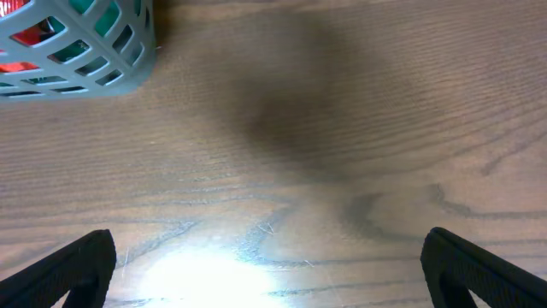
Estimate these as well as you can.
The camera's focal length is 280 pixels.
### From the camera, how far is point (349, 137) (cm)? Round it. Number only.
25

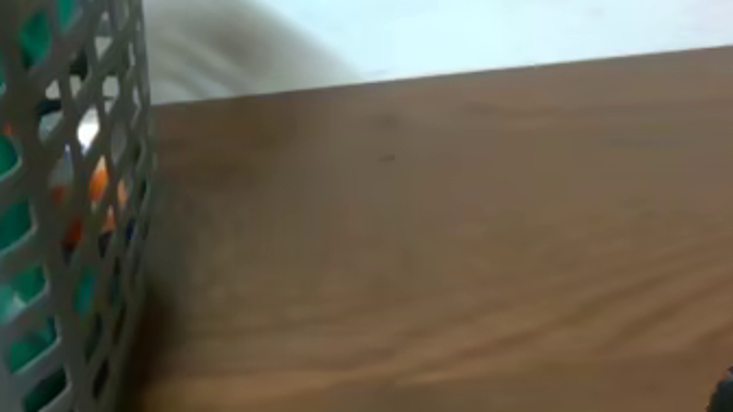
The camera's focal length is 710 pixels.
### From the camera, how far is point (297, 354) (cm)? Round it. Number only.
35

